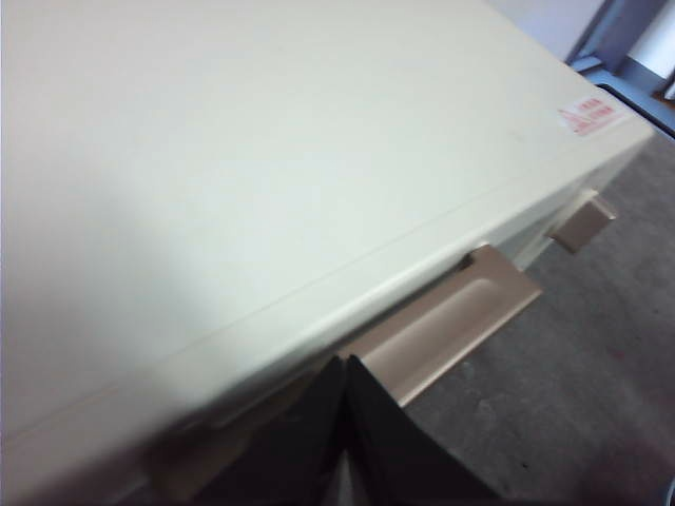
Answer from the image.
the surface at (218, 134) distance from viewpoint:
15.7 centimetres
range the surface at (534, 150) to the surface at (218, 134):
12.9 centimetres
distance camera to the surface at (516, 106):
22.2 centimetres
